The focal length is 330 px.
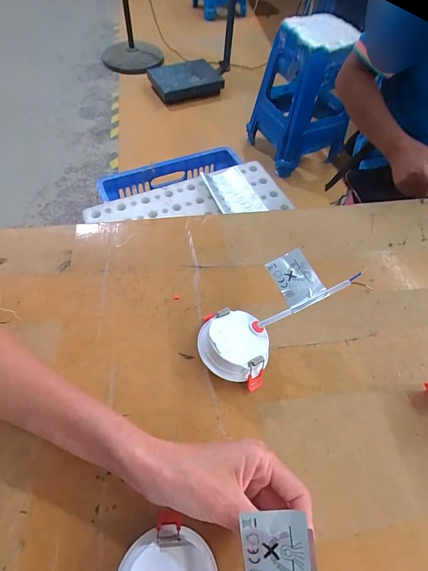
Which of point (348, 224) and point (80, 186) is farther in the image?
point (80, 186)

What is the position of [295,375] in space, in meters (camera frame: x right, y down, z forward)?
(0.082, 0.090, 0.329)

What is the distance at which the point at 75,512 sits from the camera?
0.850 feet

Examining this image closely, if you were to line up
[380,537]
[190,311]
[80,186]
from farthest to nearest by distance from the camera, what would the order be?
[80,186], [190,311], [380,537]

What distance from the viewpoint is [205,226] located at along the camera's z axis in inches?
16.56

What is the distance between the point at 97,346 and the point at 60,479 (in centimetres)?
11.6

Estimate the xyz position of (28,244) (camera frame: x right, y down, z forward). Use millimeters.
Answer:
(-224, -50, 396)

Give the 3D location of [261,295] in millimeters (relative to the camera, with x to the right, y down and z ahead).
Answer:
(55, 12, 374)

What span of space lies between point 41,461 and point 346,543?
0.26m

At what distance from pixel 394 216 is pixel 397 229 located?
0.081 feet

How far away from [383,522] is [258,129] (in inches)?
72.14

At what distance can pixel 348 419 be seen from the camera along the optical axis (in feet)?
1.01

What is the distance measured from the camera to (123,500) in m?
0.27

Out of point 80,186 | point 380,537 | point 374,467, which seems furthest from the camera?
point 80,186

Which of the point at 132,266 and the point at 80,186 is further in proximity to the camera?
the point at 80,186

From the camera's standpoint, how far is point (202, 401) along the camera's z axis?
31.2 centimetres

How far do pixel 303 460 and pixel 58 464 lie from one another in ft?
0.69

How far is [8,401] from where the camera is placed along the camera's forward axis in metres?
0.26

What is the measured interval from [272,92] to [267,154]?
0.38 m

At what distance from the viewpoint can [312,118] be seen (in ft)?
4.96

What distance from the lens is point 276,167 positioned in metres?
1.72

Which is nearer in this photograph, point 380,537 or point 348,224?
point 380,537

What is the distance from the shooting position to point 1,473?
0.884 feet
